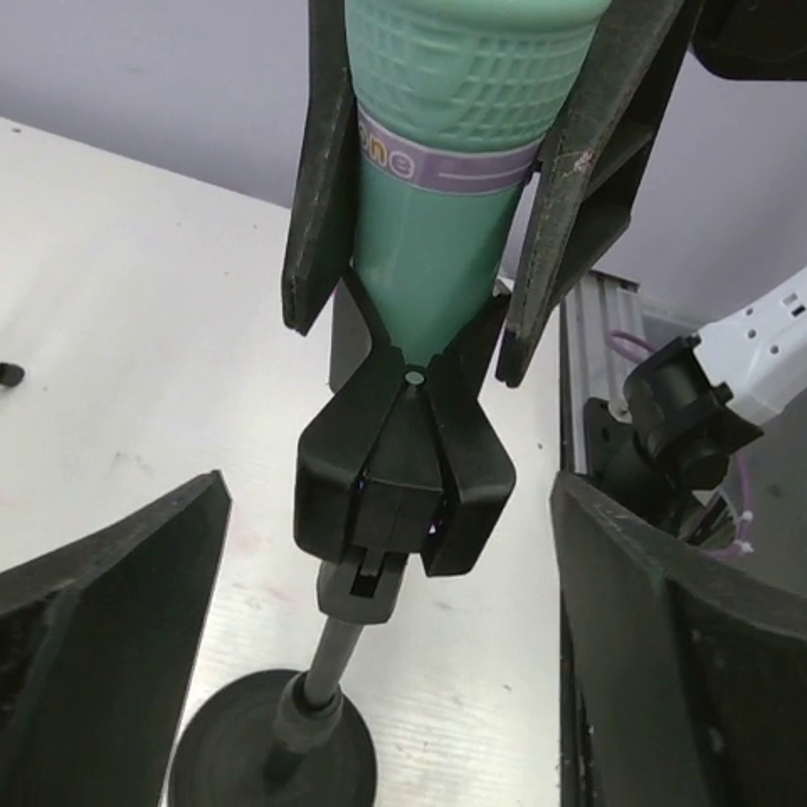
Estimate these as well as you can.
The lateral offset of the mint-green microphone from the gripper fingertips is 0.014 metres to the right.
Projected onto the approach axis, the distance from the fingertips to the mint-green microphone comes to 0.023 metres.
